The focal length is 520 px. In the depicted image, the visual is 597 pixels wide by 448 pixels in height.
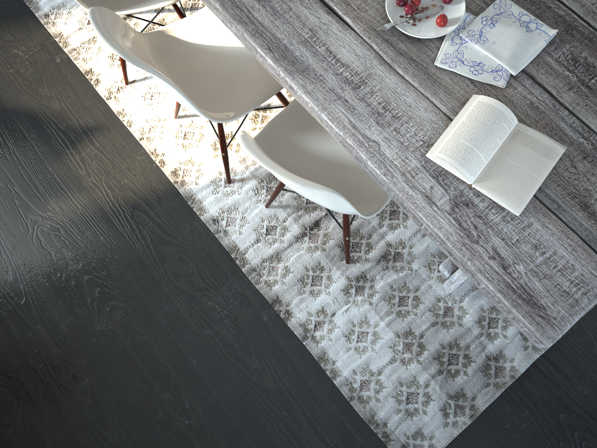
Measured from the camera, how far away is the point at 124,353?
1889 millimetres

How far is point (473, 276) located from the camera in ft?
3.80

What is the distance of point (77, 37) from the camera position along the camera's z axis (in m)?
2.34

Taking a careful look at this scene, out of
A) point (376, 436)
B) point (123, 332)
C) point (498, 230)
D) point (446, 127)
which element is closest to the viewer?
point (498, 230)

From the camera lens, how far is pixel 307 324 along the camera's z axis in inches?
74.1

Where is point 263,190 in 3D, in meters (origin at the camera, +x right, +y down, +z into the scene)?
(-0.14, -0.13, 2.06)

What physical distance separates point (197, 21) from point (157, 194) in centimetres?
68

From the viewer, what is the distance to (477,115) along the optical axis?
121 centimetres

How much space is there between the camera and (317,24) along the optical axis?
136cm

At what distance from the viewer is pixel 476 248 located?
115 centimetres

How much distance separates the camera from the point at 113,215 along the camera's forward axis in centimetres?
207

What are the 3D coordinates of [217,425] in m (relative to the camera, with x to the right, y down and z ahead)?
(-0.28, 0.70, 1.80)

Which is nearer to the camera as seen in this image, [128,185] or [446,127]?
[446,127]

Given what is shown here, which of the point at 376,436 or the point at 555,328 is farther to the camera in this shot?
the point at 376,436

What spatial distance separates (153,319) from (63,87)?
3.71ft

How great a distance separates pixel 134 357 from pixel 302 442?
0.67 m

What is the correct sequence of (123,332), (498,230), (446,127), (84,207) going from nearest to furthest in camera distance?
(498,230) < (446,127) < (123,332) < (84,207)

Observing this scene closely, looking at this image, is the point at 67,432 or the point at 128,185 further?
the point at 128,185

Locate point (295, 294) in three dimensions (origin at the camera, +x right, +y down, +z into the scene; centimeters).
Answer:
(-1, 26, 192)

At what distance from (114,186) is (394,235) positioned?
1.14 m

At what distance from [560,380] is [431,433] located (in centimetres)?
49

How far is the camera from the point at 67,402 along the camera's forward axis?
1.85 m

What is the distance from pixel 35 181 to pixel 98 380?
2.84 feet
